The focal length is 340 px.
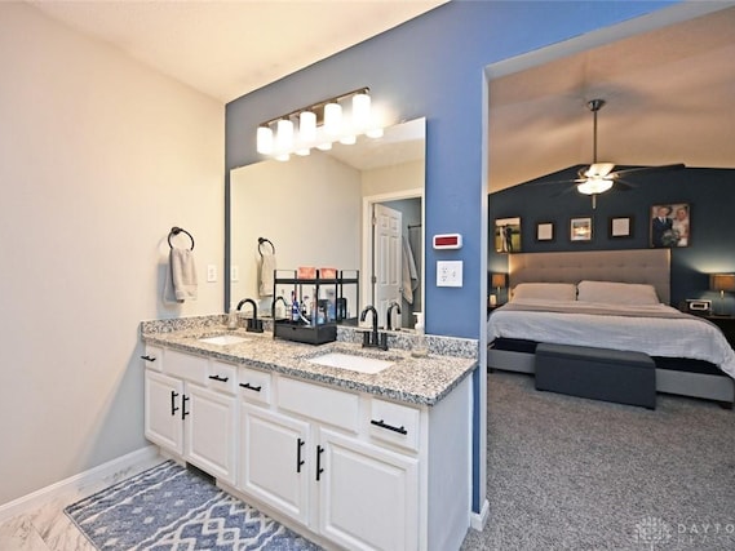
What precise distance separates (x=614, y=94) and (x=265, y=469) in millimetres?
3704

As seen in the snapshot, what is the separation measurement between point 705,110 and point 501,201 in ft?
11.0

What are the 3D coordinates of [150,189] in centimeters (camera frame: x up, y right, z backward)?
(55, -138, -212)

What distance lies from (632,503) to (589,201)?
4.97m

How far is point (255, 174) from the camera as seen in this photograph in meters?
2.40

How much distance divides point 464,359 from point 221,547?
4.36 feet

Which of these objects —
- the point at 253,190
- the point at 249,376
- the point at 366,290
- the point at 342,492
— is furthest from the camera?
the point at 253,190

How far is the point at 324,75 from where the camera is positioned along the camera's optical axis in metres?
2.04

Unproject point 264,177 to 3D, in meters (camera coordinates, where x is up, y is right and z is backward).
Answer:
(0.70, -0.74, -2.38)

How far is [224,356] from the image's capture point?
1659 millimetres

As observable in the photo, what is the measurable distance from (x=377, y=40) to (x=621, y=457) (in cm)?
295

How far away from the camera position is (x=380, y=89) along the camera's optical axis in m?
1.83

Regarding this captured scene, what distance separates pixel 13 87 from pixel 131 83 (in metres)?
0.57

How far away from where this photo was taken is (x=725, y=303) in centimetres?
454

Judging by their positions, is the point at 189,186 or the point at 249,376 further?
the point at 189,186

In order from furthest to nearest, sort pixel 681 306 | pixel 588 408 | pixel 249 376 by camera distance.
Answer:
pixel 681 306
pixel 588 408
pixel 249 376

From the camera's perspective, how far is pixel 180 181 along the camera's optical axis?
2275 mm

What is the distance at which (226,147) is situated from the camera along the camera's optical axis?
2542 millimetres

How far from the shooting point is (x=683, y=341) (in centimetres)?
313

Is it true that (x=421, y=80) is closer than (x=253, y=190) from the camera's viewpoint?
Yes

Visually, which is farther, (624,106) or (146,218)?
(624,106)

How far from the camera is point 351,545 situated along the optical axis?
1.27 meters

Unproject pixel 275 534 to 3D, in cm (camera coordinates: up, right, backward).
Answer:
(-117, -41, -151)
